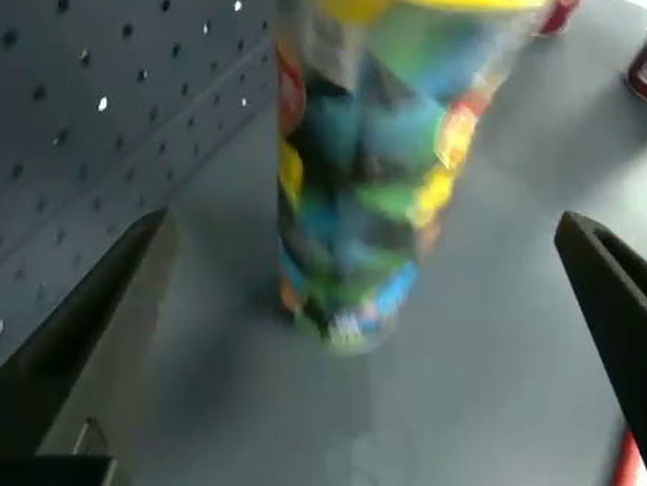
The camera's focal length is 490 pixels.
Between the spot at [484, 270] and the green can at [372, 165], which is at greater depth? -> The spot at [484, 270]
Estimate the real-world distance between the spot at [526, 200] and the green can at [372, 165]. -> Roughly 209 millimetres
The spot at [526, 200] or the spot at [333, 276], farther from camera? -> The spot at [526, 200]
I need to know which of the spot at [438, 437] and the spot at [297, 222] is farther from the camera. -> The spot at [438, 437]
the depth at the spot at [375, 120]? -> Roughly 132 millimetres
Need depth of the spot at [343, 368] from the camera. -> Roughly 252 millimetres
